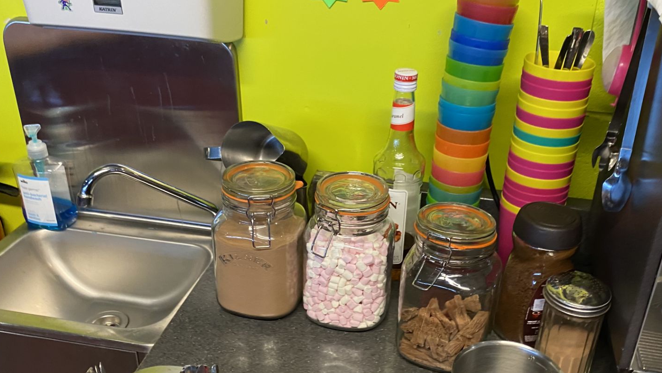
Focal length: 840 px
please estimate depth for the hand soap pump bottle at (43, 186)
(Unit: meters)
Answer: 1.152 m
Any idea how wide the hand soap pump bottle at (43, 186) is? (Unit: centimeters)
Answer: 6.8 cm
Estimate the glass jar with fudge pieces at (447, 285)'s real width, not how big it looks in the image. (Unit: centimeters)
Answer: 10.0 cm
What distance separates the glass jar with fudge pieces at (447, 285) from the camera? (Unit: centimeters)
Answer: 86.2 cm
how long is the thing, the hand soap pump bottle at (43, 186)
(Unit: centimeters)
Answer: 15.4 cm
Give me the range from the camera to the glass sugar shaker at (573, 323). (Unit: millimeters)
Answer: 826 mm
